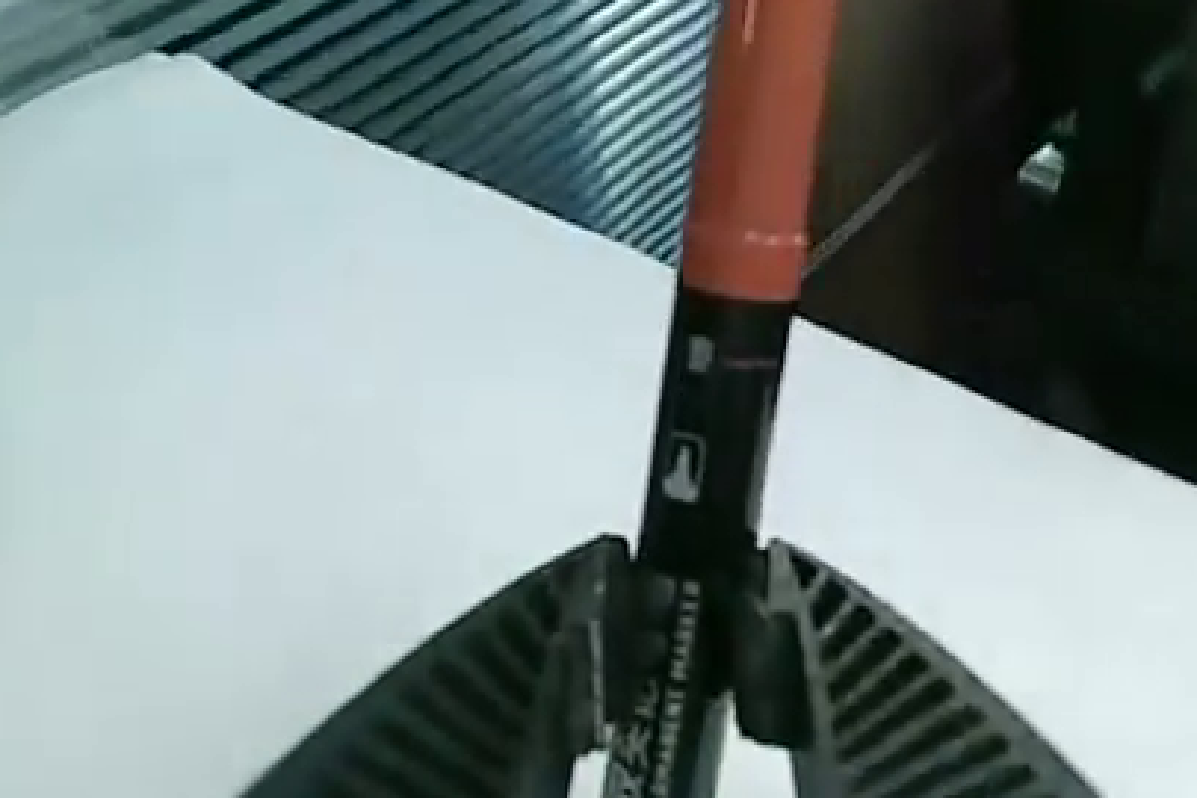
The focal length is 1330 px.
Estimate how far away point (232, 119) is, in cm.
73.6
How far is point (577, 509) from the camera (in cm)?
51.1
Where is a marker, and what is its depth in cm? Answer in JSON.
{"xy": [743, 237], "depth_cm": 13.0}
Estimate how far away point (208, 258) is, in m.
0.638
